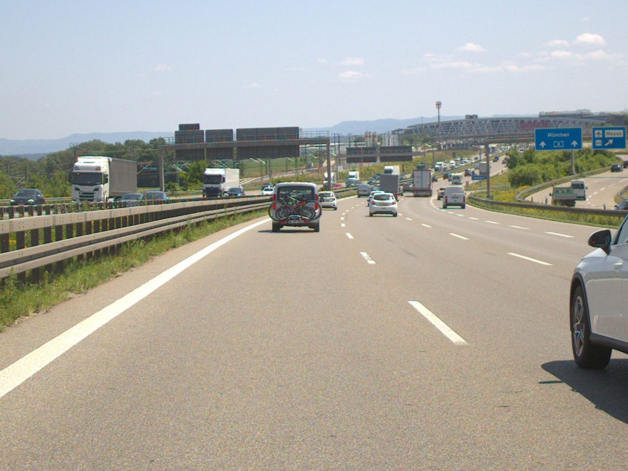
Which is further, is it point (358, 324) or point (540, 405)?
point (358, 324)

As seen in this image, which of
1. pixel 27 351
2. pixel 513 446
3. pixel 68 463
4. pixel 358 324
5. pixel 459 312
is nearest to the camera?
pixel 68 463

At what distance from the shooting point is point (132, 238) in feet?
109

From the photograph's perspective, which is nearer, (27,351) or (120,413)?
(120,413)

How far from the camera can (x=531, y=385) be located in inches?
501

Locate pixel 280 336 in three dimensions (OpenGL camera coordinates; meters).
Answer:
(-0.35, -1.05, -16.87)

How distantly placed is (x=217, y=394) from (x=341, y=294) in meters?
11.5

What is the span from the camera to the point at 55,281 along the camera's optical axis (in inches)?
997

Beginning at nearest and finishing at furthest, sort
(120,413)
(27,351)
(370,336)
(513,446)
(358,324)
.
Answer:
1. (513,446)
2. (120,413)
3. (27,351)
4. (370,336)
5. (358,324)

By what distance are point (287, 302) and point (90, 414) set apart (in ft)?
36.0

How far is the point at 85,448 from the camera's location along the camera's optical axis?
378 inches

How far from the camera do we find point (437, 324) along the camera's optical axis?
730 inches

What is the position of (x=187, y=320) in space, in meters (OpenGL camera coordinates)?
(-1.48, -0.99, -18.79)

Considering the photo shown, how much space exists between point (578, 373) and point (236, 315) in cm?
673

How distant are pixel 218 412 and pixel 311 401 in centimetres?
86

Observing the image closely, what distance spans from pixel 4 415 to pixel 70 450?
5.30ft

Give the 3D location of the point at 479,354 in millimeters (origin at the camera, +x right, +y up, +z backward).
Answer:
(1557, -1110, -15194)

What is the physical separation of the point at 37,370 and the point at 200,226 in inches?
1353

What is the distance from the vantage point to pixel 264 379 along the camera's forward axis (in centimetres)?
1303

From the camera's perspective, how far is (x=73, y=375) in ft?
43.0

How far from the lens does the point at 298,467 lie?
29.3 ft

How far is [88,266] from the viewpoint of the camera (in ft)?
94.3

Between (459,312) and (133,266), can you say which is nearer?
(459,312)
